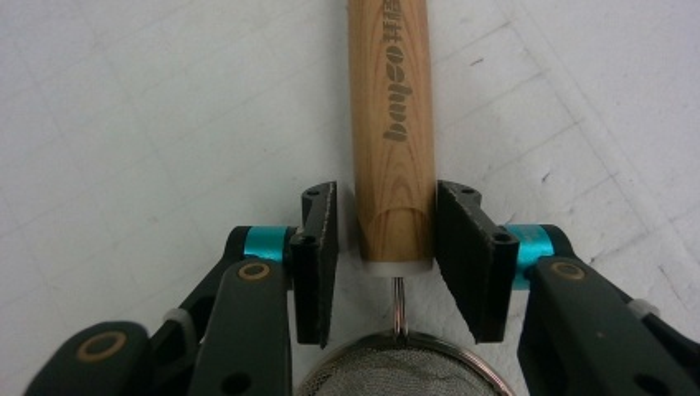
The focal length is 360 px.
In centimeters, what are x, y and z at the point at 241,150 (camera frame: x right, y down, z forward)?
(-3.4, -1.5, 11.3)

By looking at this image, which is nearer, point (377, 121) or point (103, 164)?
point (377, 121)

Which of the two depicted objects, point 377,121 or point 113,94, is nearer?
point 377,121

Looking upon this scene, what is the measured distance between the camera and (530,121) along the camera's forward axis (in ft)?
0.374

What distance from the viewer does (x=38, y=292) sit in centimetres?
10.9

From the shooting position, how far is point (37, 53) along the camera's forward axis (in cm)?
11.7

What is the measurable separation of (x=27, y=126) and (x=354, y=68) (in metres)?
0.107

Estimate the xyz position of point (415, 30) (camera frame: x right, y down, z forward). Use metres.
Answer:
(0.016, -0.042, 0.089)

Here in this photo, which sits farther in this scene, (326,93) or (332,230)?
(326,93)

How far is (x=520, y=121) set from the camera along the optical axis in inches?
4.48

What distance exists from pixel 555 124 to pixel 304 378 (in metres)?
0.108

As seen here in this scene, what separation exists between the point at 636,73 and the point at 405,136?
0.089 meters

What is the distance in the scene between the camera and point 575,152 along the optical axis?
0.370ft

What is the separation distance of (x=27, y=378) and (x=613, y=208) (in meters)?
0.185

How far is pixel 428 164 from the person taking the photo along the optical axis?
88mm

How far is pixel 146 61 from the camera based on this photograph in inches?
4.58

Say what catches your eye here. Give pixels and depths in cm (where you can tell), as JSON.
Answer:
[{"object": "wooden handle", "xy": [393, 116], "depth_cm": 8.6}, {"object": "mesh strainer bowl", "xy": [405, 367]}]

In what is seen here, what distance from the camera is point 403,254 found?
3.31 inches
